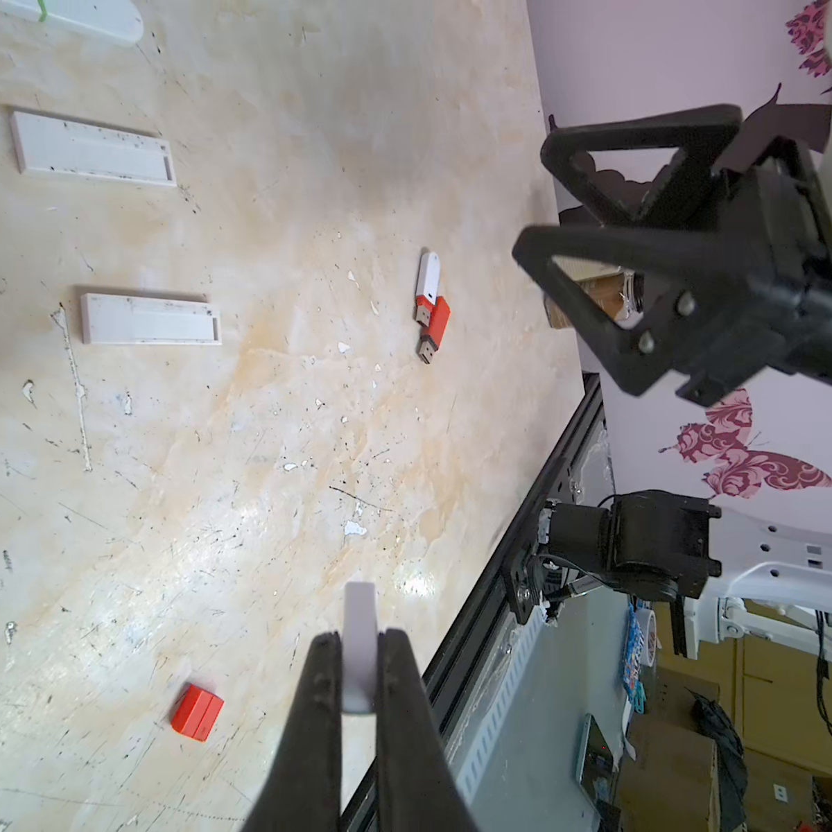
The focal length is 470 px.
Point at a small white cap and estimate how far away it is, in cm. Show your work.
Location: (360, 612)
Edge pixels: (359, 581), (359, 715)
Size in the image = 715 - 581 = 134 px
True size ~ 2.7 cm
Distance = focal length * true size / size in the image = 470 * 2.7 / 134 = 9.5 cm
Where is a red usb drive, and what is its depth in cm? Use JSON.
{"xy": [438, 323], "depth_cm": 35.9}
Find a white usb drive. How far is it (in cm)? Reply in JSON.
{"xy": [430, 272], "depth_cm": 35.2}
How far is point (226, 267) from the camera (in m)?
0.222
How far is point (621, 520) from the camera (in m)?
0.441
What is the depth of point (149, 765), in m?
0.189
